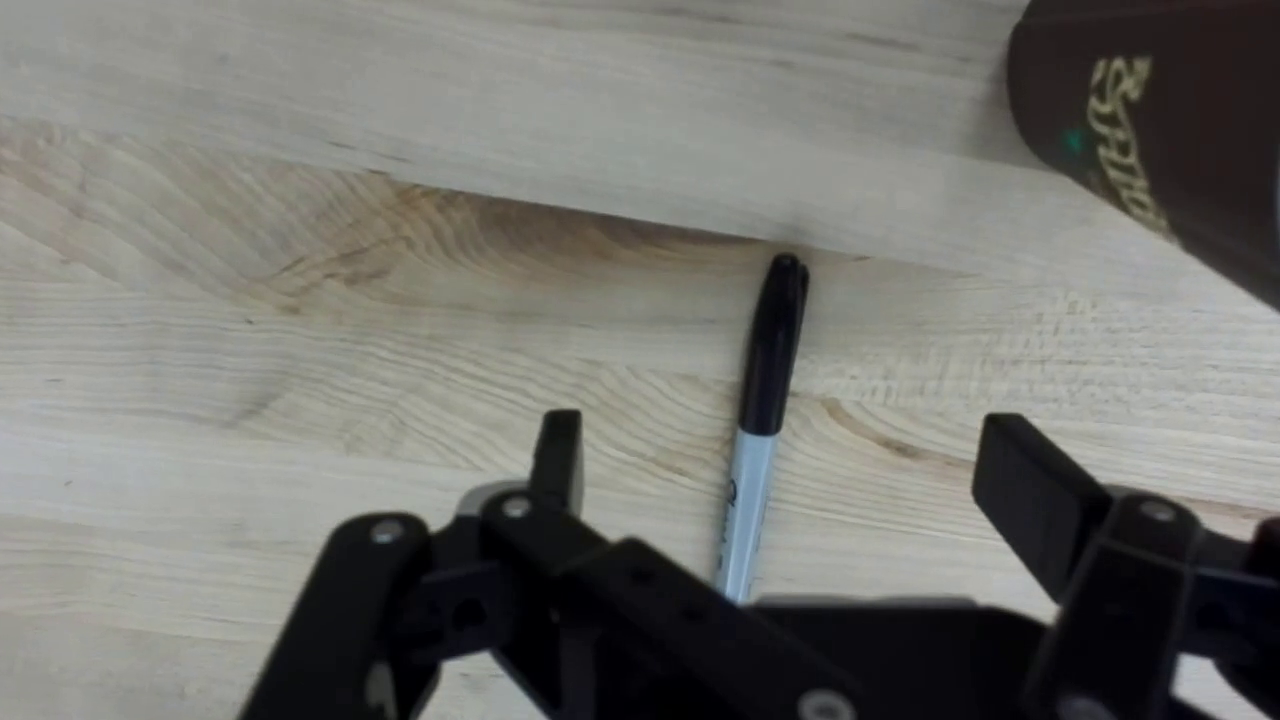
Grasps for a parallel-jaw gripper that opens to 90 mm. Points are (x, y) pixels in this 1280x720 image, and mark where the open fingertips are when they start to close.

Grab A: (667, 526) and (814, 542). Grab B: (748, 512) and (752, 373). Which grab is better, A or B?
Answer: A

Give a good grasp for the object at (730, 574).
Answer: [[694, 430], [812, 440]]

